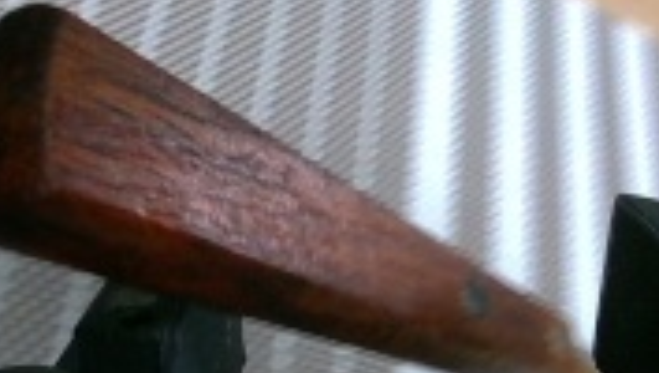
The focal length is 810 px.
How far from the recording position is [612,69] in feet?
0.778

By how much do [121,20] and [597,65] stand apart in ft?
0.451

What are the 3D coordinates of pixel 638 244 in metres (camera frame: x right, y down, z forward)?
(0.036, 0.007, 0.093)

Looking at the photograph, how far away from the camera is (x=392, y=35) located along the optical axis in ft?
0.661

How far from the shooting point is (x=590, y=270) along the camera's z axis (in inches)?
7.77

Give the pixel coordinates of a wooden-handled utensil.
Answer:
(251, 240)

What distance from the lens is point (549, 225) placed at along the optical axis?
0.198 m

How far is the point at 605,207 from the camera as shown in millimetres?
210

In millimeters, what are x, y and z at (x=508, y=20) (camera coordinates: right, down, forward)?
(49, -45, 224)

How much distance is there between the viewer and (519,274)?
18.6cm

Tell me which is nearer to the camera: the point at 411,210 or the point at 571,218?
the point at 411,210

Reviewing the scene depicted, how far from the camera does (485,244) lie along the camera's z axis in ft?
0.607

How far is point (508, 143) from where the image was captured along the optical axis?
0.667 ft

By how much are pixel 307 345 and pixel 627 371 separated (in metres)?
0.072

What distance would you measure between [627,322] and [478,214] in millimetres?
94

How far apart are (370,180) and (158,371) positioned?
112mm
